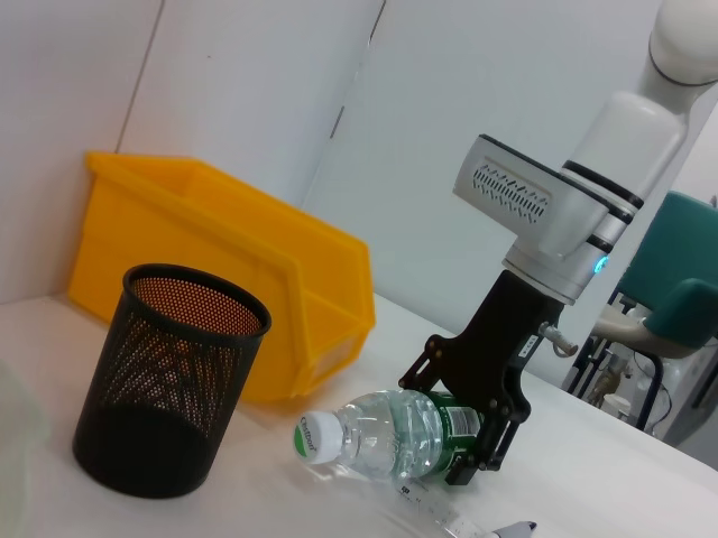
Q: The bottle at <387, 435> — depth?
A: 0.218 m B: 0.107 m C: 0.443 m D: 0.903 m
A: C
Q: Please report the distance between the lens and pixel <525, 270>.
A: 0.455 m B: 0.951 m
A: A
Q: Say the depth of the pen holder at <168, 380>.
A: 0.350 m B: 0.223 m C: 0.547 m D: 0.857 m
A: A
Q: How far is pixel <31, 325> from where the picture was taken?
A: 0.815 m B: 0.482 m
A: B
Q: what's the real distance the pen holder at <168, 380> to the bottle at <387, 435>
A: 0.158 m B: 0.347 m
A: A
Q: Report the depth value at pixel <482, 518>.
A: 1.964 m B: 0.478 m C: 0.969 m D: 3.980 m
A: B
